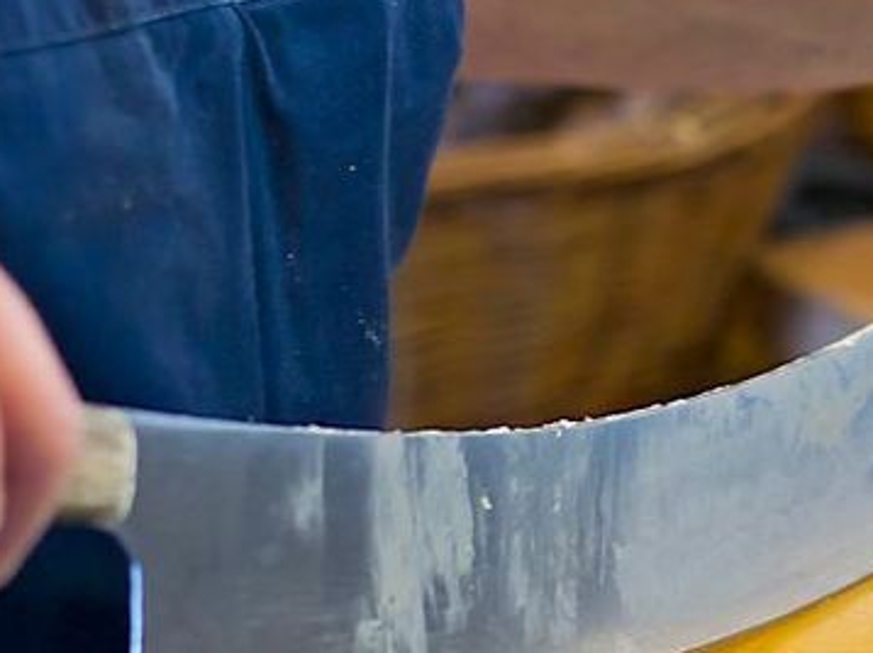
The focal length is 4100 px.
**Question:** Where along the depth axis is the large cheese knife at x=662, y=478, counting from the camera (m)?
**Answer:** 1.004 metres

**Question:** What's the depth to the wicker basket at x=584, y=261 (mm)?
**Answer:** 1556 millimetres

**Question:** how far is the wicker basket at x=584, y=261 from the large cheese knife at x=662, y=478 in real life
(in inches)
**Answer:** 22.1 inches

